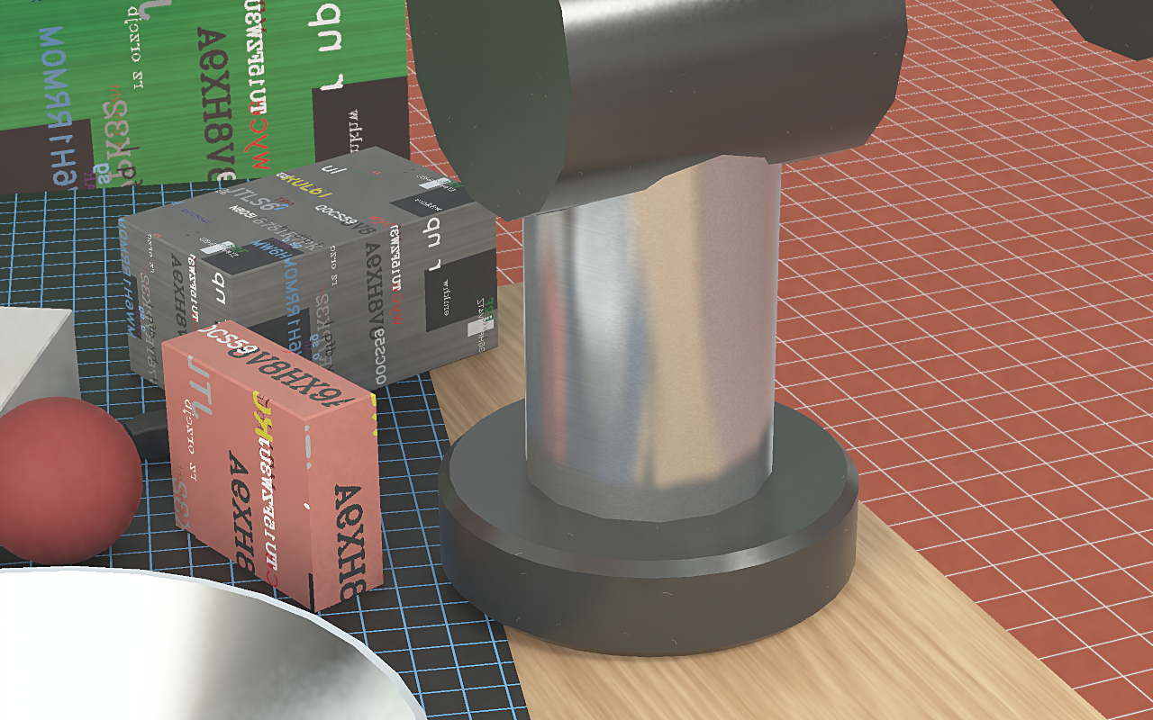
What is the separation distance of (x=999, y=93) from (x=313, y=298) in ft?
7.731

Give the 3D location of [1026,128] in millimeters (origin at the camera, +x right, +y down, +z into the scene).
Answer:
(544, -281, 3083)

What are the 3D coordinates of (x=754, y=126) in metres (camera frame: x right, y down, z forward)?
(0.053, -0.070, 0.763)

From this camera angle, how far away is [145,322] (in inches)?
38.81

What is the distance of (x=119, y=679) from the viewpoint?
0.765m

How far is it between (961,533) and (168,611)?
146.3 cm

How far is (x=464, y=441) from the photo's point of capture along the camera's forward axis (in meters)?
0.871

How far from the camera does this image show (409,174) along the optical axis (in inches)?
40.20

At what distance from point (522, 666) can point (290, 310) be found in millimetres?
204

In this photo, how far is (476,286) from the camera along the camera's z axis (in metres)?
1.007

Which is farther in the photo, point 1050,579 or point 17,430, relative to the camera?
point 1050,579

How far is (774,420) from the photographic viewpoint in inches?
34.81

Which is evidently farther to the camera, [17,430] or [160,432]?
[160,432]

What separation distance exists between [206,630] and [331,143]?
0.610 m

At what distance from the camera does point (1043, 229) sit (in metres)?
2.782

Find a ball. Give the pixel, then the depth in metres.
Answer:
(65, 481), 0.832 metres

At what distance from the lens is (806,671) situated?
31.58 inches

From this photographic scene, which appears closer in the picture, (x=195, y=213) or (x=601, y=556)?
(x=601, y=556)
